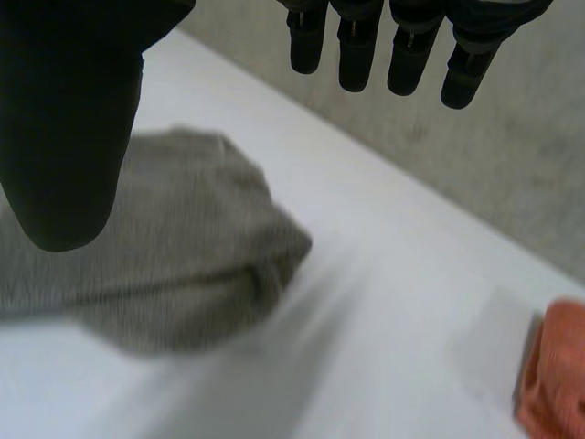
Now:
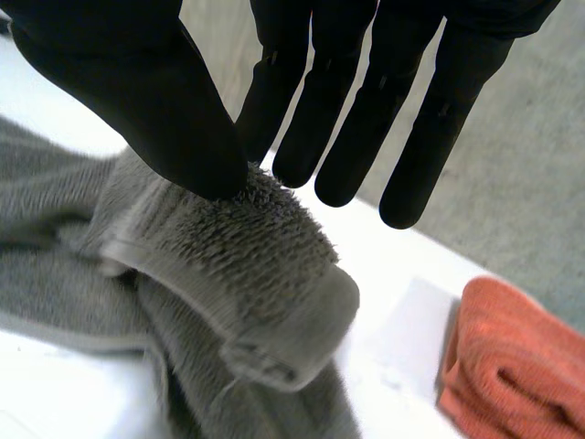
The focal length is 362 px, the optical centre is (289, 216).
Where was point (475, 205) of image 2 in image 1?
[568, 213]
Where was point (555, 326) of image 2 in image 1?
out of view
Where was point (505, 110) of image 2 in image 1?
out of view
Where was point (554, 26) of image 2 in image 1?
out of view
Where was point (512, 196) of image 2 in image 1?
out of view
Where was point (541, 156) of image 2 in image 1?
out of view
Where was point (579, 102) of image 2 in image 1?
out of view
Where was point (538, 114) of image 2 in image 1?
out of view
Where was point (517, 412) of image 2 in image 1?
out of view
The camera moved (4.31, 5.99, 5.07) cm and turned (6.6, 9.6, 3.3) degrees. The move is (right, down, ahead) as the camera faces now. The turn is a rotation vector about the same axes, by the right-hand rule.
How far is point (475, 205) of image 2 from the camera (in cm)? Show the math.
In image 1: (568, 213)
Lens distortion: small
Corrected for the turn = (568, 213) rotated by (-6.6, -9.6, -3.3) degrees = (483, 240)
Parallax in y = 240 - 205 = 35 px
Pixels from centre = 240 - 216 = 24 px
Depth = (focal length × move down - pixels from centre × move ahead) / parallax = (362 × 5.99 - 24 × 5.07) / 35 = (2168.38 - 121.68) / 35 = 2046.7 / 35 = 58.5 cm
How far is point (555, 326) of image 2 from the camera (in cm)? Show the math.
In image 1: out of view, so can't triangulate
Depth ≈ 34.7 cm
